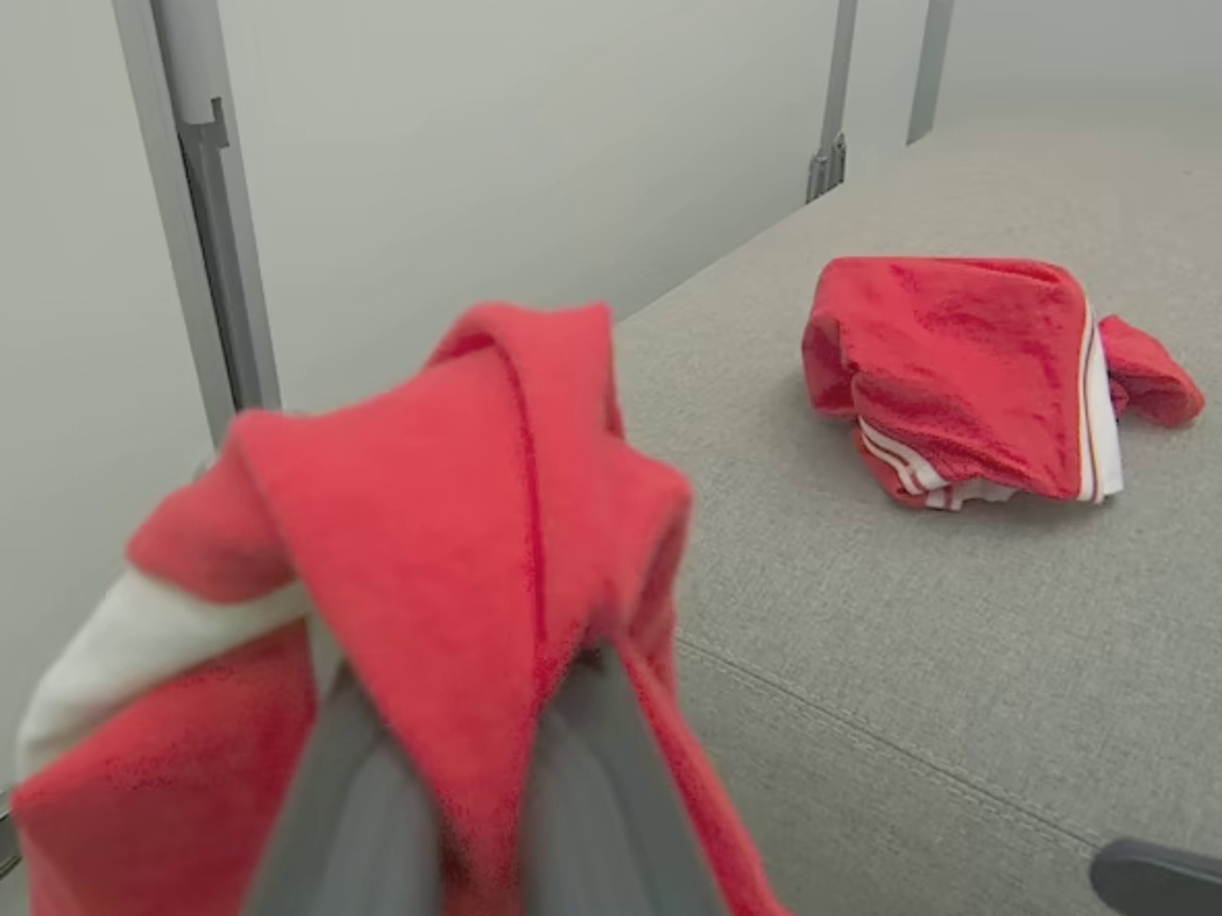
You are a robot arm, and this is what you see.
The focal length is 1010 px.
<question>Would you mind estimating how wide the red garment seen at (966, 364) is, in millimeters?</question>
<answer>roughly 113 mm</answer>
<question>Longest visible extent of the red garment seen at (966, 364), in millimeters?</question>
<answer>About 191 mm, I think.</answer>
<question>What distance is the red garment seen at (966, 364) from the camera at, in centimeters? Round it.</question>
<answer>Somewhere near 47 cm.</answer>
